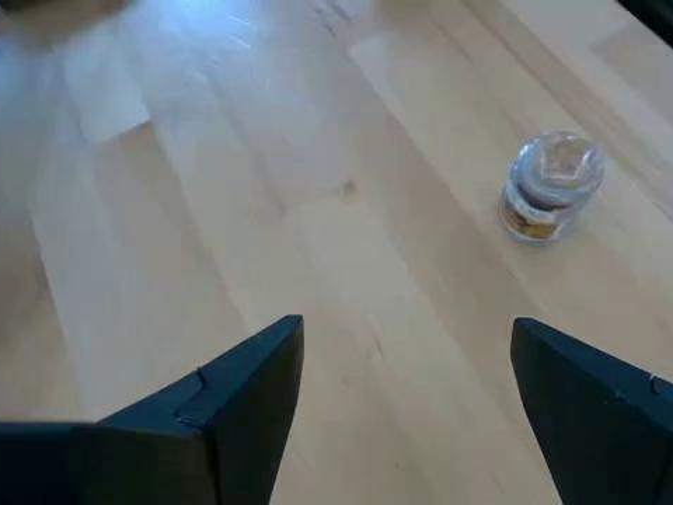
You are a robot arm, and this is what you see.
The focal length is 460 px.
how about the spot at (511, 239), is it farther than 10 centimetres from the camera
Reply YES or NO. YES.
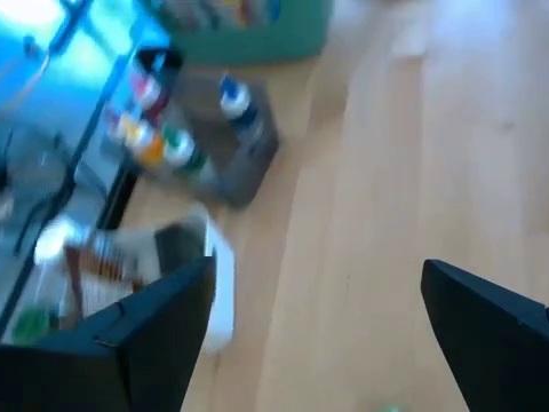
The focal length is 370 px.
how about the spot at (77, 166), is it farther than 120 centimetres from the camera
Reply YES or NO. YES.
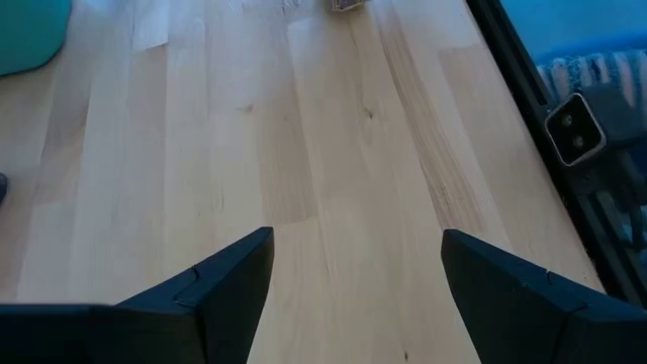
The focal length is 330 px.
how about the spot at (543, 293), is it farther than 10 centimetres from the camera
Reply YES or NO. NO.
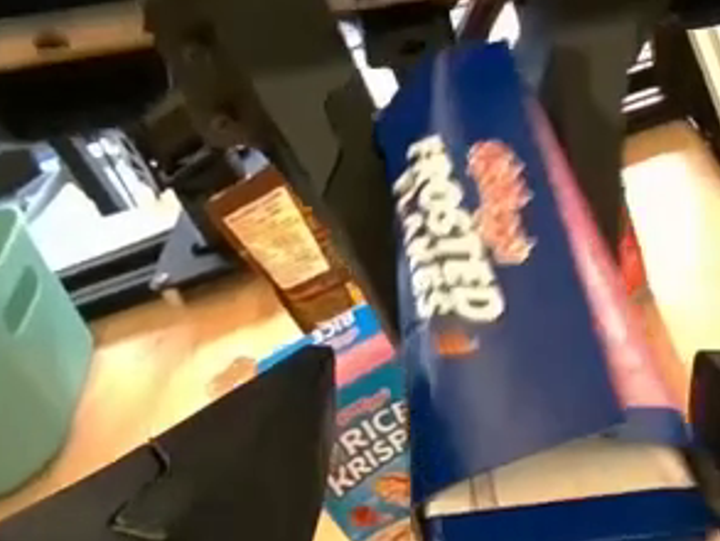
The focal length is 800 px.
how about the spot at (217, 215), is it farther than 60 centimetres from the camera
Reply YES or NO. NO.
